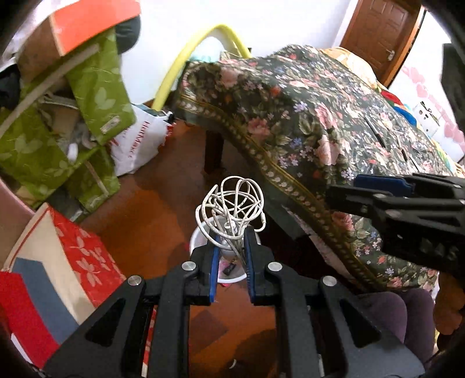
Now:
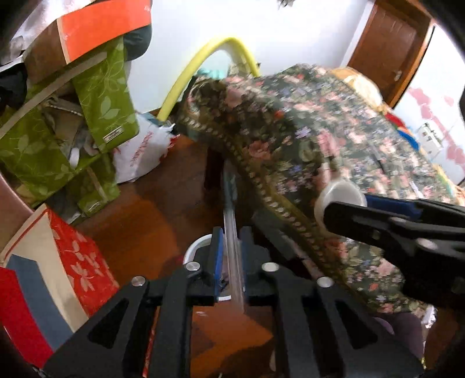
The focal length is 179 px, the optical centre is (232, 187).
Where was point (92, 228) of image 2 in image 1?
[96, 224]
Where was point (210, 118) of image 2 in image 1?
[207, 100]
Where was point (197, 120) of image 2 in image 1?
[194, 103]
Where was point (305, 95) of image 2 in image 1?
[300, 73]
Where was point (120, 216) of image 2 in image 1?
[122, 208]
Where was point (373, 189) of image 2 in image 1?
[374, 160]
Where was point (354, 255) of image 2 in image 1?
[360, 227]
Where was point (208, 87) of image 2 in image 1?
[203, 70]
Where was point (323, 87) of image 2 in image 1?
[317, 65]
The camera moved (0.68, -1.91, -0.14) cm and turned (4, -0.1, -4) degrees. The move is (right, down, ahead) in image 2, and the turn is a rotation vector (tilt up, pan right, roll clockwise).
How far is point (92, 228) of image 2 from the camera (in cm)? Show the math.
Same point in image 1: (96, 224)
Lens distortion: too large to triangulate
Estimated depth ≈ 54.9 cm
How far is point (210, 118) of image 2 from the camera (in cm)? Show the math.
Same point in image 1: (207, 100)
Lens distortion: too large to triangulate
Estimated depth ≈ 42.9 cm
